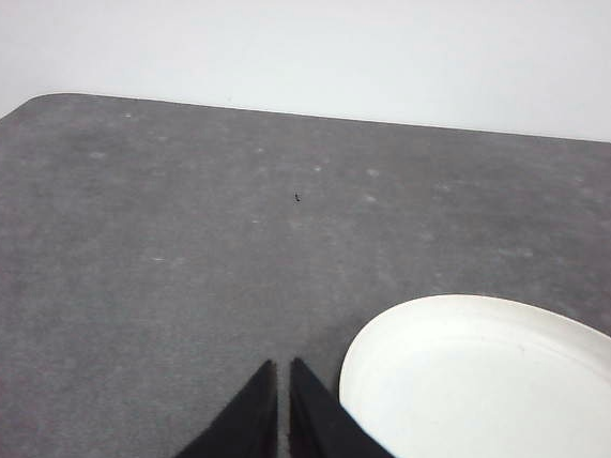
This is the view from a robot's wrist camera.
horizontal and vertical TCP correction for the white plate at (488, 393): Right by 0.12 m, down by 0.10 m.
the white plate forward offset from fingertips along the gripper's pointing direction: 0.13 m.
